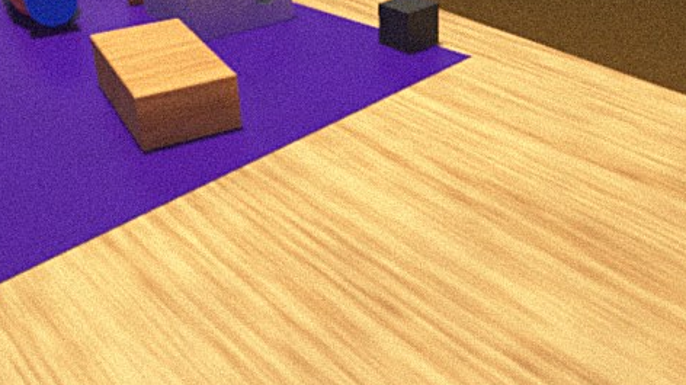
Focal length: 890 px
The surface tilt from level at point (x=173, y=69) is 0°.
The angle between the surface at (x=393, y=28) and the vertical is 0°.
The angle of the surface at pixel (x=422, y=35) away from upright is 0°.
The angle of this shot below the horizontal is 31°.
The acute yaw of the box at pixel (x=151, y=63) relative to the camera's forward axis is 25°.
